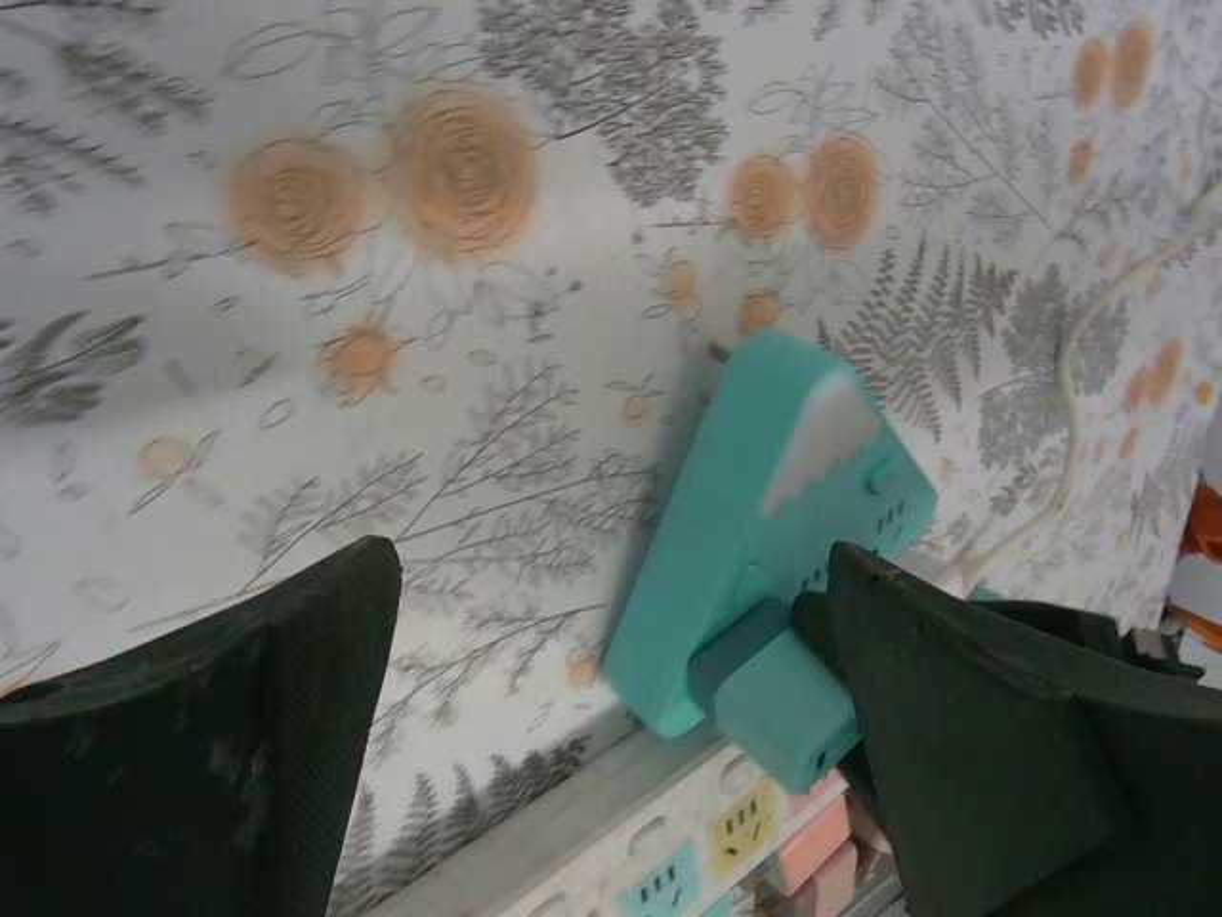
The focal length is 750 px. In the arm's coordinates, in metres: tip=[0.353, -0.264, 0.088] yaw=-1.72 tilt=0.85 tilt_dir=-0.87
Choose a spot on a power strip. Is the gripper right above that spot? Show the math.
Power strip: pixel (659, 826)
Where the gripper would land: (449, 468)
Error right in the image ≈ 0.059 m
Error up in the image ≈ -0.134 m
Image right, in the arm's axes = (cos(yaw), sin(yaw)) = (cos(-1.72), sin(-1.72)) = (-0.149, -0.989)
Image up, in the arm's axes = (-sin(yaw), cos(yaw)) = (0.989, -0.149)
Move = error right × image right + error up × image up = 0.059 × (-0.149, -0.989) + (-0.134) × (0.989, -0.149) = (-0.141, -0.038) m
Target = tip + move = (0.353, -0.264) + (-0.141, -0.038) = (0.212, -0.302) m
Length of the move = √((-0.141)² + (-0.038)²) = 0.146 m
Lined up (within 0.02 m)? 0.146 ≥ 0.02, so no
